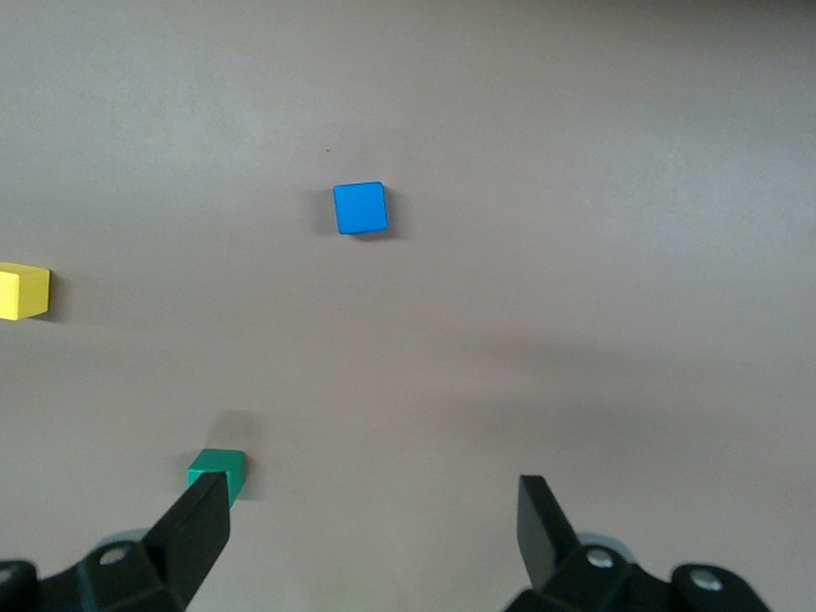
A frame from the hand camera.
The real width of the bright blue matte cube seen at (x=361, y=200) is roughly 5 cm.
